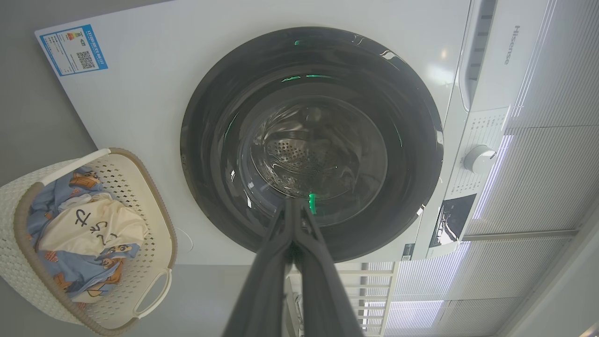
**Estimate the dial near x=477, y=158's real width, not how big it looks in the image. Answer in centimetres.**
Maybe 5.2 centimetres.

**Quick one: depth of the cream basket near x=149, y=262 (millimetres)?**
Roughly 507 millimetres.

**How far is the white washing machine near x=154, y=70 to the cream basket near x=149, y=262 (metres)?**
0.403 metres

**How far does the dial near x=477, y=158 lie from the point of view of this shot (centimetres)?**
About 42.6 centimetres.

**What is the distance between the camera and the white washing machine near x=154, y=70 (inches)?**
Looks like 14.7 inches.

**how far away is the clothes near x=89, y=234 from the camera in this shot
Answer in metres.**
It's about 0.391 metres away.

